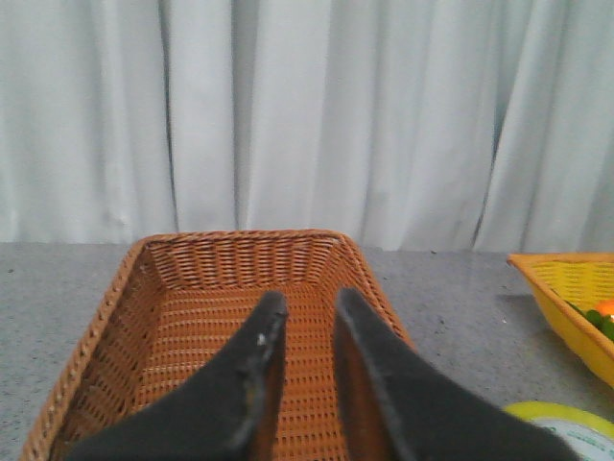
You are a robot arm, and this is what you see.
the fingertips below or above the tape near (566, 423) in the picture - above
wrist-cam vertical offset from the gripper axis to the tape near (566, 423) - 17.4 centimetres down
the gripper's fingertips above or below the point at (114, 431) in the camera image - above
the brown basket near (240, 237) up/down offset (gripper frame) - 14.6 centimetres down
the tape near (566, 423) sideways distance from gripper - 17.6 centimetres right
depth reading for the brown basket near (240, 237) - 54.0 centimetres
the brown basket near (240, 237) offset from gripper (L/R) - 7.1 centimetres left
